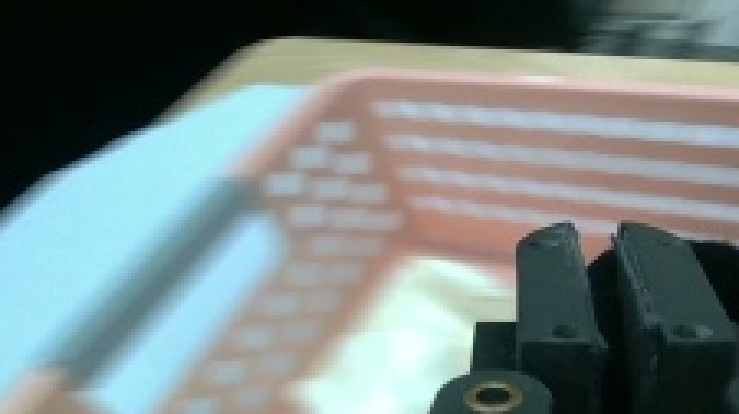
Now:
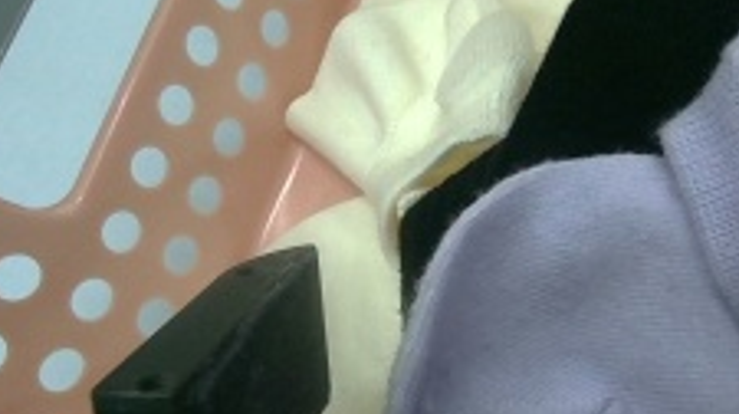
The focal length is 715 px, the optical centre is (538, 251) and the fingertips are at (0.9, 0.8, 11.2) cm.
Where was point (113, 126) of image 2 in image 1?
[185, 378]
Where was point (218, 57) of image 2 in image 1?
[262, 346]
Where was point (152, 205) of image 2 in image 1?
out of view
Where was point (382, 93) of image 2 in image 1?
[363, 386]
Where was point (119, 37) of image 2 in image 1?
[207, 324]
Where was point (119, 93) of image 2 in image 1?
[195, 357]
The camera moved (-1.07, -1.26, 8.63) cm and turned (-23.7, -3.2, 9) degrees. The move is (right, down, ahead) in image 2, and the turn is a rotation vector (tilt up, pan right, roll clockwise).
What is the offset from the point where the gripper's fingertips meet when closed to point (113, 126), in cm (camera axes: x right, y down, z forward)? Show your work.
Match in image 1: (185, 378)
Lens distortion: small
Without the rotation = (185, 378) rotated by (23.7, 3.2, -9) degrees = (235, 130)
Disparity in x = 235 − 113 = 122 px
Pixels from centre = 235 − 538 = -303 px
Depth = (focal length × move right − pixels from centre × move ahead) / disparity = (715 × (-1.07) − (-303) × 8.63) / 122 = (-765.05 − (-2614.89)) / 122 = 1849.84 / 122 = 15.2 cm
Right of the camera = (x − centre x) × depth / focal length = (113 − 538) × 15.2 / 715 = -9.0 cm
Down from the camera = (y − centre y) × depth / focal length = (126 − 251) × 15.2 / 715 = -2.7 cm
Offset = (right, down, depth) − fingertips = (-9.0, -2.7, 15.2) − (0.9, 0.8, 11.2) = (-9.9, -3.5, 4.0) cm
Between the fingers? no
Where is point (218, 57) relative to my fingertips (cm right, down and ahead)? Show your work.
Match in image 1: (262, 346)
Lens distortion: small
Without the rotation = (262, 346) rotated by (23.7, 3.2, -9) degrees = (297, 87)
Disparity in x = 297 − 218 = 79 px
Pixels from centre = 297 − 538 = -241 px
Depth = (focal length × move right − pixels from centre × move ahead) / disparity = (715 × (-1.07) − (-241) × 8.63) / 79 = (-765.05 − (-2079.83)) / 79 = 1314.78 / 79 = 16.6 cm
Right of the camera = (x − centre x) × depth / focal length = (218 − 538) × 16.6 / 715 = -7.4 cm
Down from the camera = (y − centre y) × depth / focal length = (57 − 251) × 16.6 / 715 = -4.5 cm
Offset = (right, down, depth) − fingertips = (-7.4, -4.5, 16.6) − (0.9, 0.8, 11.2) = (-8.3, -5.3, 5.4) cm
Between the fingers? no
